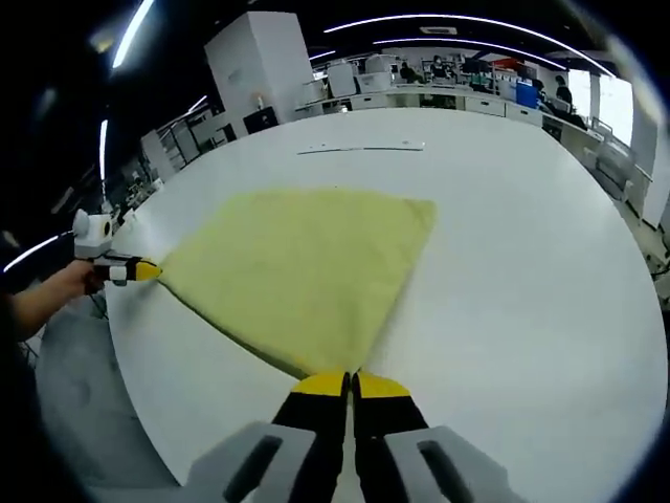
Looking through the camera, the surface at 446,433 is about 5.2 cm away.
Between the surface at 208,226 and the strip seen at 361,149, the distance is 33.0 cm.
Seen from the camera, the strip seen at 361,149 lies at a depth of 40.4 cm.
From the lens, the surface at 208,226 is about 32.9 cm away.
The Euclidean distance from the surface at 291,148 to the surface at 319,292 measures 52.5 cm.
